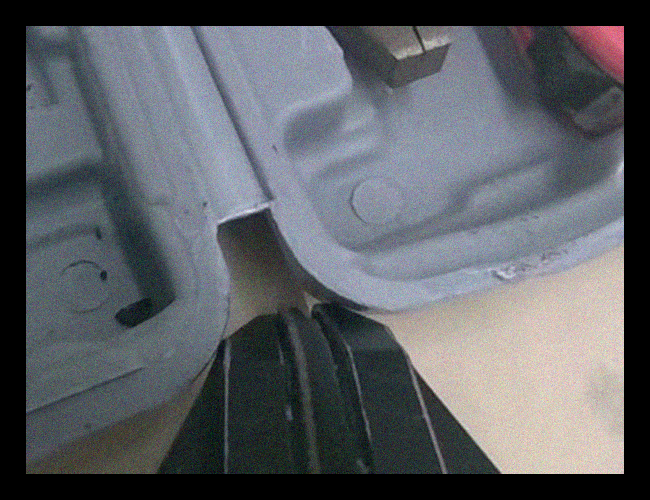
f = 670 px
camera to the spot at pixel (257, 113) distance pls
9.3 cm
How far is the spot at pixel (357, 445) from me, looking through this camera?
6.5 cm
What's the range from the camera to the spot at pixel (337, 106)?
9.8 cm
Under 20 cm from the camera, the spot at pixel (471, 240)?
yes
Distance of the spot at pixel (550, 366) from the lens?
11.3 cm
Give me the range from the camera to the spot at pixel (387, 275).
9.0 cm
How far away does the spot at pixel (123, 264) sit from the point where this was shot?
9.7 cm
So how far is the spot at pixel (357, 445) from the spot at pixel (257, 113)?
4.9 cm
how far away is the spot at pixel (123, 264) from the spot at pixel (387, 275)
3.9 cm
